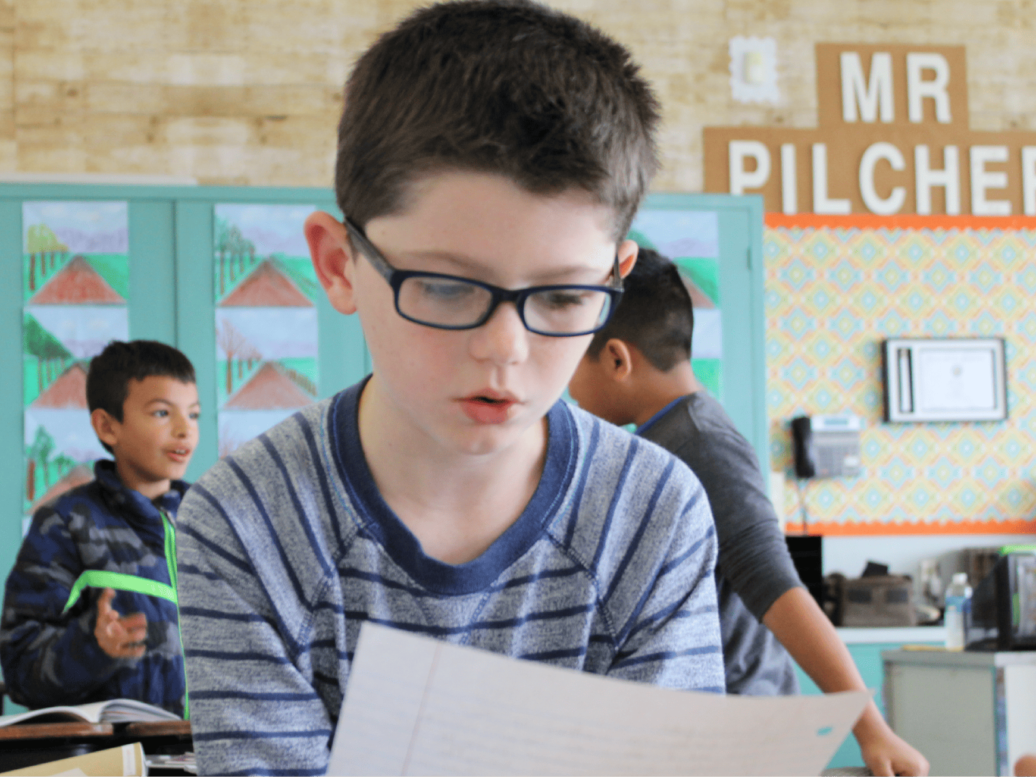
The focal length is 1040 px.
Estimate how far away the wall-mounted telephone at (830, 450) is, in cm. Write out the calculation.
Edge pixels: (794, 446), (860, 446)
Real span across the view ≈ 28.7 cm
Span in the image = 860 - 794 = 66 px
Depth = focal length * real span / span in the image = 1040 * 28.7 / 66 = 452.2 cm
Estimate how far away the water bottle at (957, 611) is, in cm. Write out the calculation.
Edge pixels: (958, 572), (957, 651)
Real span across the view ≈ 24.8 cm
Span in the image = sqrt((958 - 957)^2 + (651 - 572)^2) = 79 px
Depth = focal length * real span / span in the image = 1040 * 24.8 / 79 = 326.5 cm
